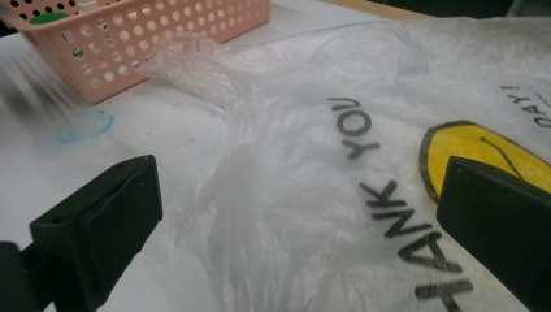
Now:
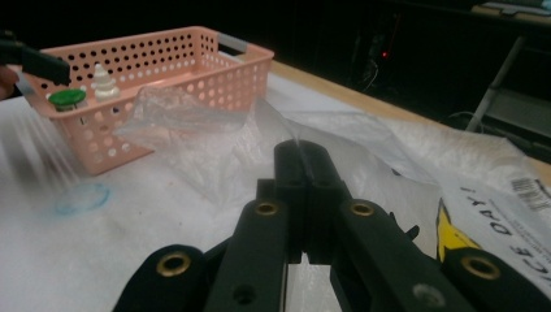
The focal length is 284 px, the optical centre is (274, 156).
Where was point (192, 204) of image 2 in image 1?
[203, 121]
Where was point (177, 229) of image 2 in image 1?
[189, 145]
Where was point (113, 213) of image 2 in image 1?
[120, 137]
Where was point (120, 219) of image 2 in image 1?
[128, 141]
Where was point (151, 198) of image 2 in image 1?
[158, 119]
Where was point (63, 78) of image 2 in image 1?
out of view
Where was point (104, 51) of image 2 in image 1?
out of view
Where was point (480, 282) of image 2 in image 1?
on the gripper
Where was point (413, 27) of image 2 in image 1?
out of view
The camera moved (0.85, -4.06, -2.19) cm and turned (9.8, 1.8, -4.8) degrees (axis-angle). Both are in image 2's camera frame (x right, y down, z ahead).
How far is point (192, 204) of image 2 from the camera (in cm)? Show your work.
Same point in image 1: (203, 121)
Lens distortion: small
With the camera's turn undone = (203, 121) rotated by (-9.8, -1.8, 4.8) degrees = (195, 163)
Parallax in y = 163 - 204 = -41 px
Pixels from centre = 163 - 156 = 7 px
Depth = (focal length * move down - pixels from centre * move ahead) / parallax = (284 * (-4.06) - 7 * (-2.19)) / (-41) = (-1153.04 - (-15.33)) / (-41) = -1137.71 / (-41) = 27.7 cm
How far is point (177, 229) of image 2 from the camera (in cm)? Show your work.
Same point in image 1: (189, 145)
Lens distortion: small
With the camera's turn undone = (189, 145) rotated by (-9.8, -1.8, 4.8) degrees = (178, 186)
Parallax in y = 186 - 229 = -43 px
Pixels from centre = 186 - 156 = 30 px
Depth = (focal length * move down - pixels from centre * move ahead) / parallax = (284 * (-4.06) - 30 * (-2.19)) / (-43) = (-1153.04 - (-65.7)) / (-43) = -1087.34 / (-43) = 25.3 cm
